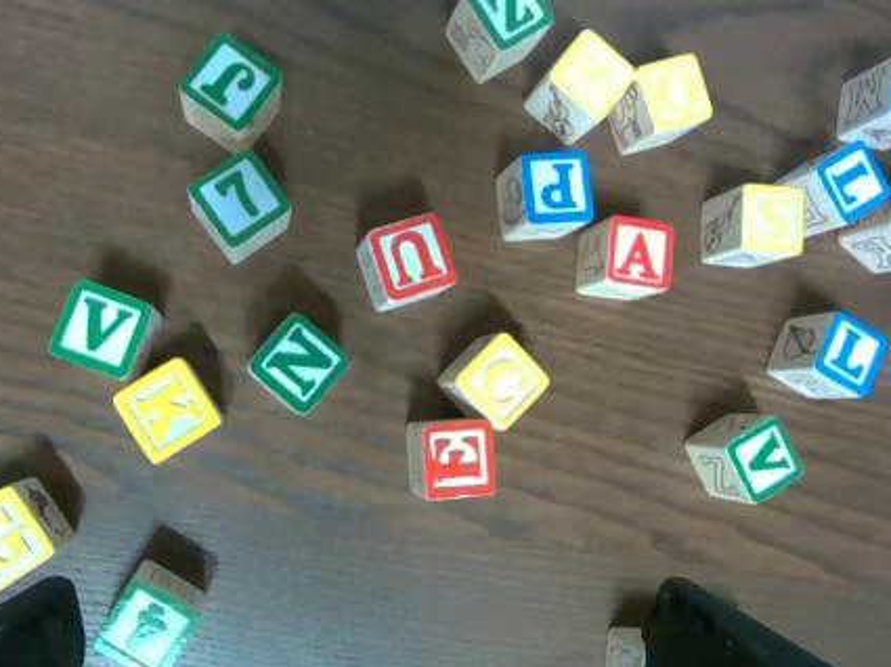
If the robot finishes with the yellow cube at <166, 407> and moves on to the pale yellow-faced cube at <575, 95>, is its sideways motion in the image to the left or right? Answer: Right
To push the yellow cube at <166, 407> toward the pale yellow-faced cube at <575, 95>, should I put my hand on the left or right side of the yellow cube at <166, 407>, as seen from the camera? Answer: Left
